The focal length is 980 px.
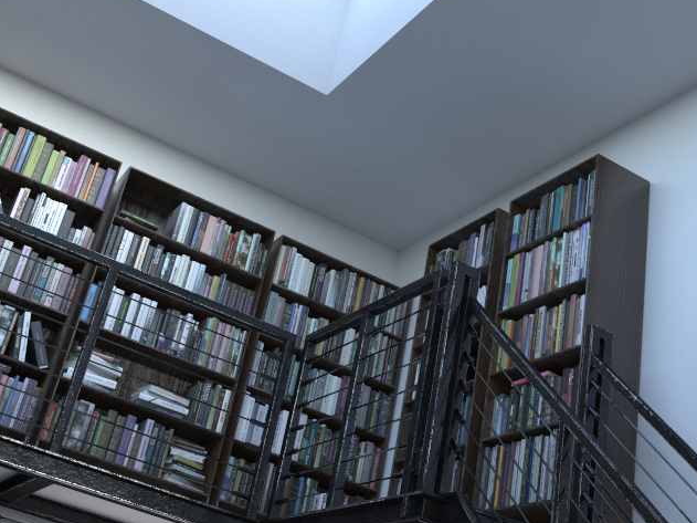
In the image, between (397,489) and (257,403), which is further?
(257,403)

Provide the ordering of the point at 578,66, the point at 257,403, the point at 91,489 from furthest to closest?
1. the point at 257,403
2. the point at 578,66
3. the point at 91,489

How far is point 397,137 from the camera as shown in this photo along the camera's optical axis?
4928 millimetres

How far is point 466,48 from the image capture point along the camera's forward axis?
13.9 feet

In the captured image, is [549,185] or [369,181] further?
[369,181]

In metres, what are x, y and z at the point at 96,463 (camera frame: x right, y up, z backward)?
(-1.16, -0.93, -4.44)

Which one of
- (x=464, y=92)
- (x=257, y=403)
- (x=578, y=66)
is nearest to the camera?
(x=578, y=66)

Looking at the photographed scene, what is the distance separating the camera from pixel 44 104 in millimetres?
5067

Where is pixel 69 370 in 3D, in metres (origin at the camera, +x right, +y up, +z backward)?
(-1.29, -0.51, -4.45)

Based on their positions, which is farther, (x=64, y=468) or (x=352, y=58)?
(x=352, y=58)

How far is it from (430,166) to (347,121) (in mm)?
528

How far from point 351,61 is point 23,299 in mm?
1878

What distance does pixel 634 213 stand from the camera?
410 cm

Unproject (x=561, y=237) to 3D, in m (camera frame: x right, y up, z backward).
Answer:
(0.89, 0.10, -4.17)

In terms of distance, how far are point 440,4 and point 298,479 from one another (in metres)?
2.40

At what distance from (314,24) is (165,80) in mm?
792

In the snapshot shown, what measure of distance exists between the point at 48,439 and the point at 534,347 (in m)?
2.15

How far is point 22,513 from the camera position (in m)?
4.39

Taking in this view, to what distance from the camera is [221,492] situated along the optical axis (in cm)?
464

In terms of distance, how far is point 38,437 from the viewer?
425 centimetres

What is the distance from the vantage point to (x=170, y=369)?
4.88 metres

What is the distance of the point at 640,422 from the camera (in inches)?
147

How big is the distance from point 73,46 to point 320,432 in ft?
7.55
